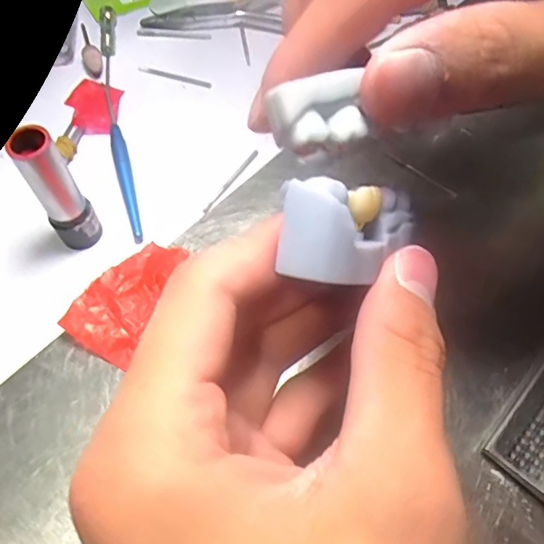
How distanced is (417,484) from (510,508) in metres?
0.11

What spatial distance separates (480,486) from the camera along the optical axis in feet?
0.57

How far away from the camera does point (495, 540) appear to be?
166 mm

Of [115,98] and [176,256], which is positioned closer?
[176,256]

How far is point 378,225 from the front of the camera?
0.13 metres

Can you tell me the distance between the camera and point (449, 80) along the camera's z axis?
0.12 metres

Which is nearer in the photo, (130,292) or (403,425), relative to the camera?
(403,425)

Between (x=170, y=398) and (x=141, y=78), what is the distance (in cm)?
23.4

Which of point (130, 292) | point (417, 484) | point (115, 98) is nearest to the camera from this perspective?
point (417, 484)

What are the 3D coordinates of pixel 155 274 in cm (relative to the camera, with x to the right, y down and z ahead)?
(-5.0, 0.1, 21.3)

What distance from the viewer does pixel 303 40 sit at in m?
0.12

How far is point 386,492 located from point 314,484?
0.045 ft

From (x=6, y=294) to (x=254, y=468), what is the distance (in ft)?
0.55

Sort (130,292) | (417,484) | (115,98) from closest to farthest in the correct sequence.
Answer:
(417,484) → (130,292) → (115,98)

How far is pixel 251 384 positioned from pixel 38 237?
5.59 inches

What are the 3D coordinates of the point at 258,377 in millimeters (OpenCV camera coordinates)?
(-4, 30, 141)

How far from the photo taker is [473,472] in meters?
0.18

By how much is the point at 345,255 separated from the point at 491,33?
57 millimetres

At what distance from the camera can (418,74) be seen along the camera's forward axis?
0.375ft

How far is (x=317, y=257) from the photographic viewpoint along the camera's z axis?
4.71 inches

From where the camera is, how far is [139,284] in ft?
0.70

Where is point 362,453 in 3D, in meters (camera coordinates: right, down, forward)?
(0.017, 0.035, 0.095)
